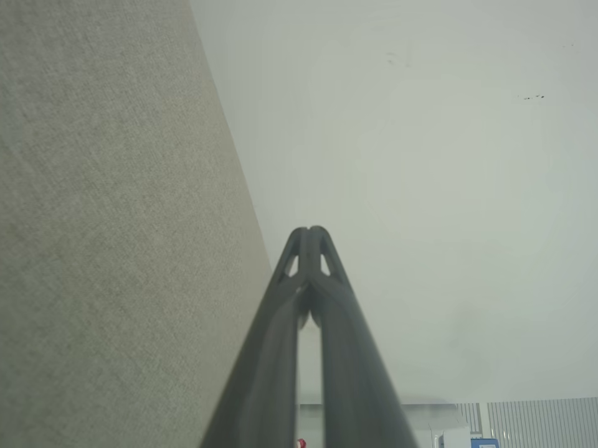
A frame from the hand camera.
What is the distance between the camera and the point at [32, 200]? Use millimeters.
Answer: Maybe 149 millimetres.
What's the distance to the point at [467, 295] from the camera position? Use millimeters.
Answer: Approximately 838 millimetres.
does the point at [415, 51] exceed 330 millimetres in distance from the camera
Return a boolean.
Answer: true
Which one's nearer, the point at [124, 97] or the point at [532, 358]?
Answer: Pretty sure it's the point at [124, 97].
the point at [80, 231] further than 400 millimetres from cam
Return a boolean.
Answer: false
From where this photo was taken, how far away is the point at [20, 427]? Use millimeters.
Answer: It's about 137 millimetres away.
